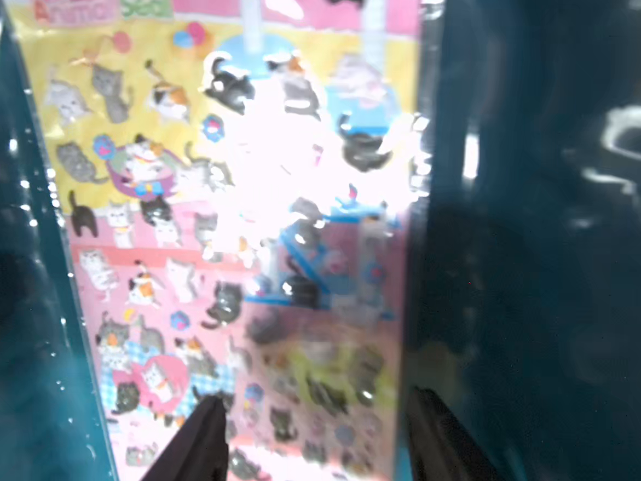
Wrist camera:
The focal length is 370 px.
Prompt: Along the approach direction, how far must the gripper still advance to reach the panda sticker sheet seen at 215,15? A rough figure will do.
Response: 3 centimeters

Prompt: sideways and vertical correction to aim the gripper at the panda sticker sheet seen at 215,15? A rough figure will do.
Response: left: 2 centimeters, up: 9 centimeters

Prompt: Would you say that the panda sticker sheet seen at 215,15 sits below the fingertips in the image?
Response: no

